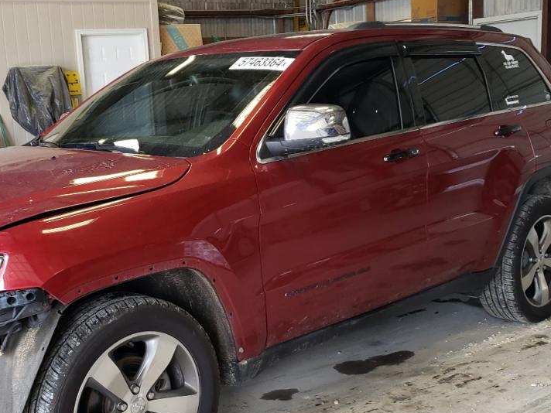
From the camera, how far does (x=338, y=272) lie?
10.1 ft

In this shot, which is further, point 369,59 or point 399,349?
point 399,349

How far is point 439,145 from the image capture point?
3533 millimetres

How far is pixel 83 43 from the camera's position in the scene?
360 inches

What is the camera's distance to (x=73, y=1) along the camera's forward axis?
8.99 m

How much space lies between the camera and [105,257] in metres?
2.27

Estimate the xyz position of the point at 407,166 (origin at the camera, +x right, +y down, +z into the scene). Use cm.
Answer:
(58, -17, 335)

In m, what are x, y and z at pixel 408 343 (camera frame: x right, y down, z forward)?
(0.75, 0.78, 4.18)

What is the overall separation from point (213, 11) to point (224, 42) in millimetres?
10545

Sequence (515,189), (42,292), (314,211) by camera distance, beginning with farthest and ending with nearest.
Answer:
(515,189) → (314,211) → (42,292)

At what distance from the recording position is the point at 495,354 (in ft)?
13.0

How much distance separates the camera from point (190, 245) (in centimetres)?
250

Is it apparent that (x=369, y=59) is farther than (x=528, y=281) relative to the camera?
No

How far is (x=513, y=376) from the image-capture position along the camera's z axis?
3.68 meters

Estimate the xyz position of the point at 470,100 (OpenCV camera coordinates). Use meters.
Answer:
(0.96, -0.52, 3.82)

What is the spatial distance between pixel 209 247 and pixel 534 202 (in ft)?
7.51

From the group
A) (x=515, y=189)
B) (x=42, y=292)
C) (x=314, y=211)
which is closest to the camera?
(x=42, y=292)

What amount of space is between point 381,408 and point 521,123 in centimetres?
173

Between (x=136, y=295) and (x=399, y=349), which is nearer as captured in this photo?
(x=136, y=295)

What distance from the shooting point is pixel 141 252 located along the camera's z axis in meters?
2.36

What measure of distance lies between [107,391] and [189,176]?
0.80 metres

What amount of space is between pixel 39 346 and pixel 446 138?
221cm

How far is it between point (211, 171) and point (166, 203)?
24cm
